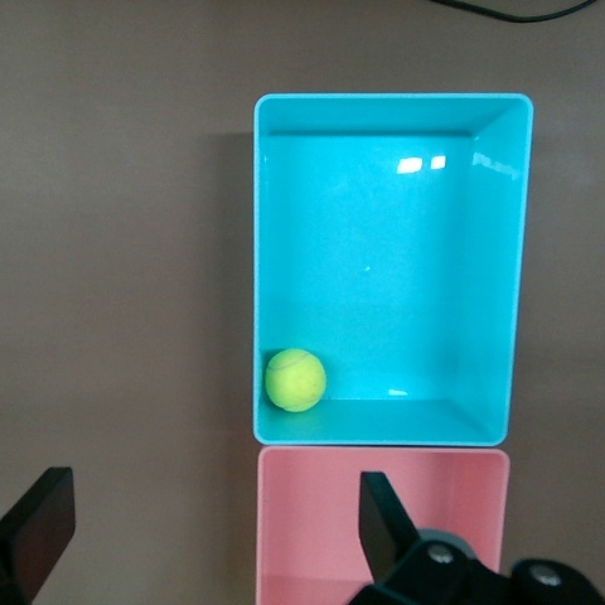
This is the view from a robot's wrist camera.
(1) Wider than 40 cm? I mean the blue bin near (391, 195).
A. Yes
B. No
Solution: B.
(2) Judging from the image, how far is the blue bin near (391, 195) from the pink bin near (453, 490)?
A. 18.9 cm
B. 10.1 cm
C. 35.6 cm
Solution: C.
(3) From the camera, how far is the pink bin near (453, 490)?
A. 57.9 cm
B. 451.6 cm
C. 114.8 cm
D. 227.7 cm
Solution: A.
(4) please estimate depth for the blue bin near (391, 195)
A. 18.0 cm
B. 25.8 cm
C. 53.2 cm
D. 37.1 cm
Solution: C.
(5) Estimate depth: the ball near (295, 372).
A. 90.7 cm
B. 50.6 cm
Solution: B.
